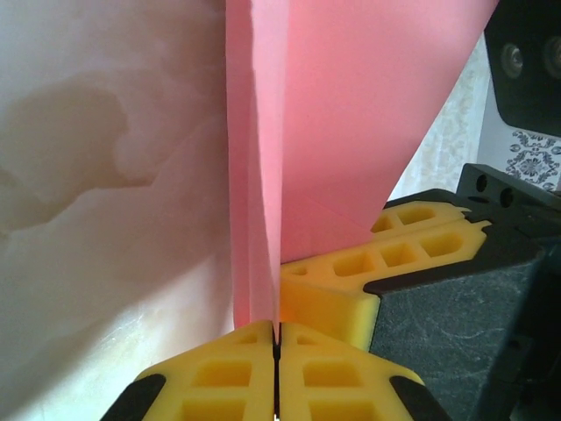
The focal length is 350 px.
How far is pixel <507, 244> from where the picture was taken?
8.0 cm
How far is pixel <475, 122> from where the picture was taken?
47.1 cm
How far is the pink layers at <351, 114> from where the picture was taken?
9.6 cm
